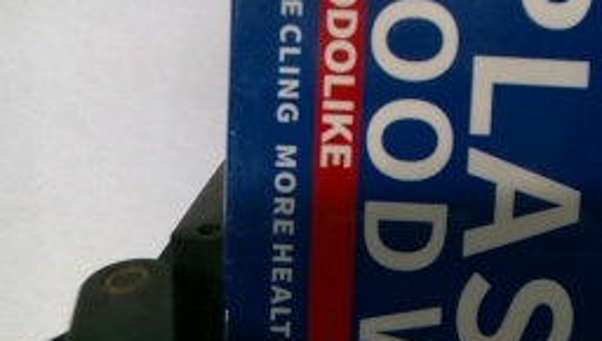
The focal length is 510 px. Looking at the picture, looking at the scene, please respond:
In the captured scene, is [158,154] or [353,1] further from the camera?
[158,154]

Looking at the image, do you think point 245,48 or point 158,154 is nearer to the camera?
point 245,48

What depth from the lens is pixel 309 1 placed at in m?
0.063

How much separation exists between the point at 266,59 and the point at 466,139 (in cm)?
2.7

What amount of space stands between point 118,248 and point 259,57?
15.0cm

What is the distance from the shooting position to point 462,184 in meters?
0.063

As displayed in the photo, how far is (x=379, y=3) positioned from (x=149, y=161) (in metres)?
0.145

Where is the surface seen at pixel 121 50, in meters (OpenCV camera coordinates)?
(-0.064, -0.044, 0.192)

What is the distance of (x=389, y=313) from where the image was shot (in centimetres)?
6.6

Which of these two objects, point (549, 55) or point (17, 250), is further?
point (17, 250)

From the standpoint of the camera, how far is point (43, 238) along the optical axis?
20.1 centimetres

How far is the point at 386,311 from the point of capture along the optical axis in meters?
0.066

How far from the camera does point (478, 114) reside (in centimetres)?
6.2

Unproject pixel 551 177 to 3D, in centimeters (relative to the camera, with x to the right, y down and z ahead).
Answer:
(3.2, 0.1, 6.1)

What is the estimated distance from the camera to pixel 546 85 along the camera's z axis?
2.36 inches

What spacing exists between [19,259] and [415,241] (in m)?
0.183

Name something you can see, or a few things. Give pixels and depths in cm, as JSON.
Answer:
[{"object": "box", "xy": [450, 144], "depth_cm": 6.3}]

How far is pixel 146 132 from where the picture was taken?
19.1 centimetres
